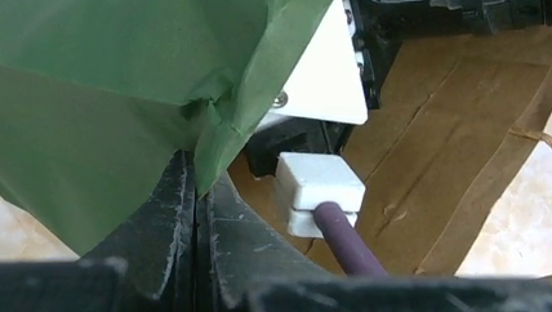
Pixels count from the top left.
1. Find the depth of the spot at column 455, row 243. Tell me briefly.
The camera is 8.4 inches from the spot at column 455, row 243.
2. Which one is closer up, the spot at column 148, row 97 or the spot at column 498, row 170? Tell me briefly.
That would be the spot at column 148, row 97.
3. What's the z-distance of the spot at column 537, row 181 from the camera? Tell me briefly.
Maybe 17.8 inches.
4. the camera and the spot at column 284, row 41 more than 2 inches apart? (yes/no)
yes
